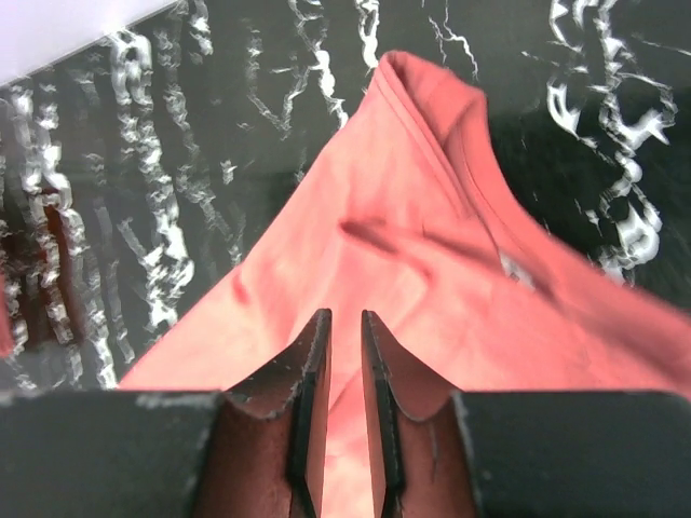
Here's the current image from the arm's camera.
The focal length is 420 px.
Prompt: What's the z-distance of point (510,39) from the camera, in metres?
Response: 0.223 metres

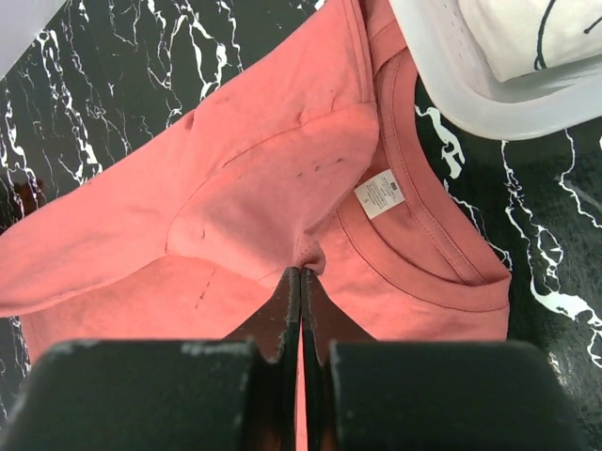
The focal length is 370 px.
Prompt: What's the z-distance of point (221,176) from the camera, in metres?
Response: 0.303 metres

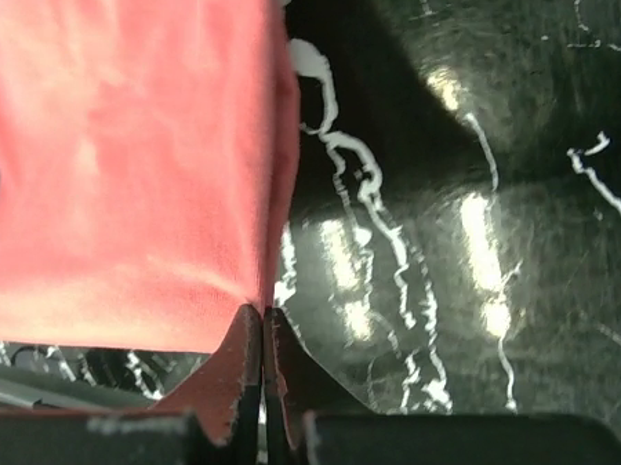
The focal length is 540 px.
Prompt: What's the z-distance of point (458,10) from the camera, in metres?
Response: 0.165 metres

